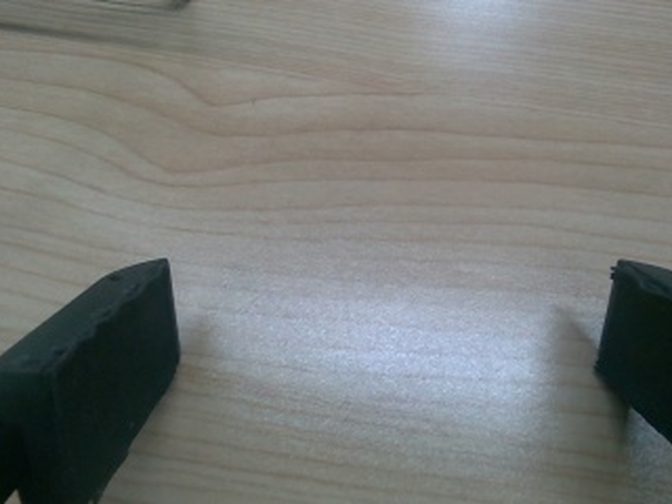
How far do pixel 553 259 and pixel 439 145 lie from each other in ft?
0.14

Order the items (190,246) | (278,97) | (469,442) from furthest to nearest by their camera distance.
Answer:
(278,97), (190,246), (469,442)

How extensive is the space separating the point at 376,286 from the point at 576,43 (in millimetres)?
108

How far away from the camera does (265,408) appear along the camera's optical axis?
9.6cm

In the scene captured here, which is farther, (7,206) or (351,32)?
(351,32)

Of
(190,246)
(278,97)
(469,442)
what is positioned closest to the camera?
(469,442)

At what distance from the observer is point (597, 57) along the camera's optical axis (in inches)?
5.55

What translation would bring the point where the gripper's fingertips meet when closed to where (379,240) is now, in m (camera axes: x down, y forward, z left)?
(-0.009, 0.002, 0.001)

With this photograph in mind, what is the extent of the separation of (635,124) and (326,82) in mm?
91

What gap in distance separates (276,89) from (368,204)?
4.9cm

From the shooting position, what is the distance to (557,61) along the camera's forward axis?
5.53 inches

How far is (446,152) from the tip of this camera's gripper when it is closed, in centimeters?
4.1

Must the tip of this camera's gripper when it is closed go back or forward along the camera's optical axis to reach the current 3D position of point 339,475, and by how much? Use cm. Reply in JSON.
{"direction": "back", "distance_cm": 2.2}

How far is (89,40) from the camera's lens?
0.15m

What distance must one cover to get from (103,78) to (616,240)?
0.15m

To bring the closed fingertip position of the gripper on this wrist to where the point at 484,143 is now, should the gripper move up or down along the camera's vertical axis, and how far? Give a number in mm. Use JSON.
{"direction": "up", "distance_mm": 37}

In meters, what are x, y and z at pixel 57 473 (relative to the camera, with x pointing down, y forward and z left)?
(0.028, 0.058, 0.035)

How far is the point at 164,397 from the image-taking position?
97mm

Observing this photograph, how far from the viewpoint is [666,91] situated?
0.14 m

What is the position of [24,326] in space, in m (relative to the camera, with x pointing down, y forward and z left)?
(0.017, 0.105, 0.071)

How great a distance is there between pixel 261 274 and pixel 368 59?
0.256 ft

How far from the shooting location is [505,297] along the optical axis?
0.350 feet

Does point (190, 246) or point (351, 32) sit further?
point (351, 32)

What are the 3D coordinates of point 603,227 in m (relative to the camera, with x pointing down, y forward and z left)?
(-0.006, 0.114, -0.069)

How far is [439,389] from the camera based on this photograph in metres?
0.10

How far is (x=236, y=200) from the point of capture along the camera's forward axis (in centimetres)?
12.0
